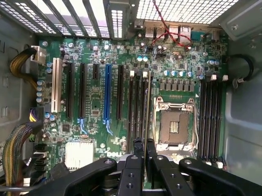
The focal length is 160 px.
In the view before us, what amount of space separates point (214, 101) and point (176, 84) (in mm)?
75

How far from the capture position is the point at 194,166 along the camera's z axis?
98 millimetres

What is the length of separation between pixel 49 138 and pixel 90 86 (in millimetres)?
110

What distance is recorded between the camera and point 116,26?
0.213 meters

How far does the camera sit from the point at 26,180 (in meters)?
0.218

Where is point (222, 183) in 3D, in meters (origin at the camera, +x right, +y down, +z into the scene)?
(0.047, 0.043, 0.082)

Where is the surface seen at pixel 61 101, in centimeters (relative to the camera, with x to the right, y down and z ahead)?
(-10.8, 0.2, 25.3)

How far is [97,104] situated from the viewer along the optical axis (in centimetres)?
27.0

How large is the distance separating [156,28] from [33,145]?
275 millimetres

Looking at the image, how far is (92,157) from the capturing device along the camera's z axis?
0.263 m

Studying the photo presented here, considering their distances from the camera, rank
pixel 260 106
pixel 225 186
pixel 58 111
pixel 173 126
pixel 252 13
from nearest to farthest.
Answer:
pixel 225 186 < pixel 252 13 < pixel 260 106 < pixel 58 111 < pixel 173 126

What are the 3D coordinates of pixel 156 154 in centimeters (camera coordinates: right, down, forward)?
(2.0, 4.3, 12.4)

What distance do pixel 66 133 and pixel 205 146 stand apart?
0.781 feet

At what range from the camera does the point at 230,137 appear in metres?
0.267

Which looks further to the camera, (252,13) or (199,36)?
(199,36)

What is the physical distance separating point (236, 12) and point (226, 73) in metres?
0.114

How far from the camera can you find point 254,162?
218 millimetres

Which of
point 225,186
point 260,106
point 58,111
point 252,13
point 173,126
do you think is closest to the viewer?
point 225,186

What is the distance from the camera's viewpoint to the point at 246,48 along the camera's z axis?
23.4 centimetres

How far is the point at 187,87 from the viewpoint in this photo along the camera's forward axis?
0.891 feet

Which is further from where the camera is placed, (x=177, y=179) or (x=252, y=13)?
(x=252, y=13)

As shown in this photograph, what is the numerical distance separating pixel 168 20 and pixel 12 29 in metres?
0.214

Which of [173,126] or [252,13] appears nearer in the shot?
[252,13]
